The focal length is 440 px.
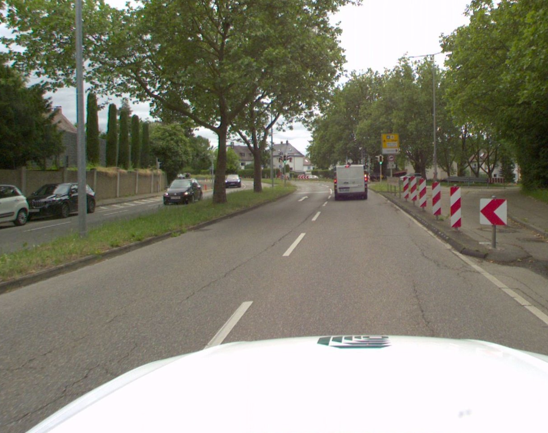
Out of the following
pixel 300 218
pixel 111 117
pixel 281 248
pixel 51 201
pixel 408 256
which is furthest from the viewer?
pixel 111 117

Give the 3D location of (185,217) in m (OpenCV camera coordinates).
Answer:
(-2.75, -0.03, 15.06)

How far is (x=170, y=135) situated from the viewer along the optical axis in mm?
53303

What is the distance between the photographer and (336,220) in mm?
14053

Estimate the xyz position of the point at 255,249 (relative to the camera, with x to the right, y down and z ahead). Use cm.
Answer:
(-29, 66, 926)

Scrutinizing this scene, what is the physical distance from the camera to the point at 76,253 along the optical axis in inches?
355

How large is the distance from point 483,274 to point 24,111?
80.7 feet

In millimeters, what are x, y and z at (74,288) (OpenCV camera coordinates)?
(-2752, 967, 6929)

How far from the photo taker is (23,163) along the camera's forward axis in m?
28.7

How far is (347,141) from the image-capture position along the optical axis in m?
70.7

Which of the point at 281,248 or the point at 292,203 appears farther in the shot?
the point at 292,203

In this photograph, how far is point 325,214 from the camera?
54.3 feet

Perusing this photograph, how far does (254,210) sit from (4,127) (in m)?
12.9

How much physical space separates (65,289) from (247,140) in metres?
24.9

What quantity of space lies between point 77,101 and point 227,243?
4430 millimetres

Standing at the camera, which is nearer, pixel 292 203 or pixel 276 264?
pixel 276 264

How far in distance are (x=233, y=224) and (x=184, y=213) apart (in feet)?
8.47

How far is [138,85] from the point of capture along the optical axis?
70.5 feet

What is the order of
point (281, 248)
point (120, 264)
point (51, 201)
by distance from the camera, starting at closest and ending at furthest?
1. point (120, 264)
2. point (281, 248)
3. point (51, 201)

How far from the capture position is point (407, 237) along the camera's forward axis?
9.90 m

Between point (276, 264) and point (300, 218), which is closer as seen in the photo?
point (276, 264)

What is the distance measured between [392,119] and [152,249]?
157ft

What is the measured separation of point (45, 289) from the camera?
7025 mm
